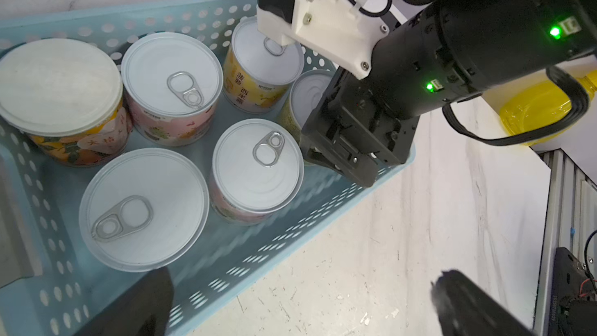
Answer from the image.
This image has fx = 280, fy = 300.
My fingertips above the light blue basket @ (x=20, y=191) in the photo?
No.
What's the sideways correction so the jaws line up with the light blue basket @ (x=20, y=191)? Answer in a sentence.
Relative to the jaws, the side-to-side position of the light blue basket is 172 millimetres left.
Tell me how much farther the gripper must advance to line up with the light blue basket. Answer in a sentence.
Counting only the direction the gripper points, the light blue basket is ahead of the jaw tips by 70 millimetres.
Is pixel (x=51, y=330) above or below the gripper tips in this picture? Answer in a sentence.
Pixel (x=51, y=330) appears below the gripper tips in the picture.
